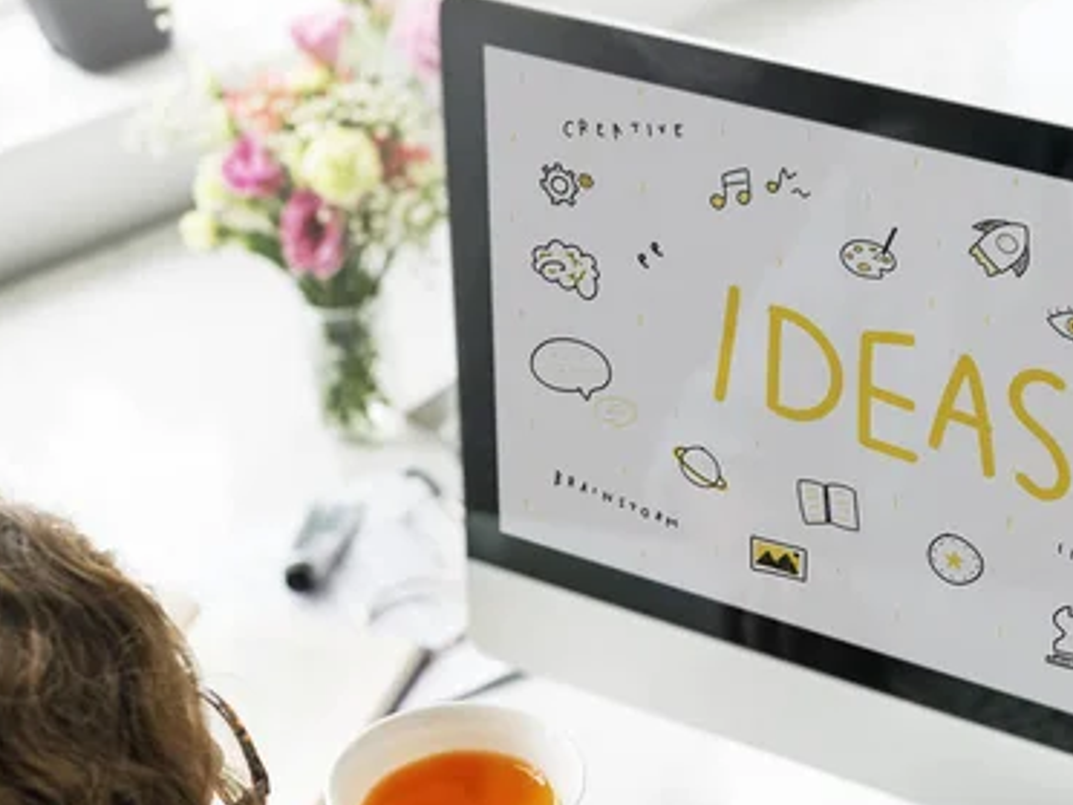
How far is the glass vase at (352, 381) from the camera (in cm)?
170.7
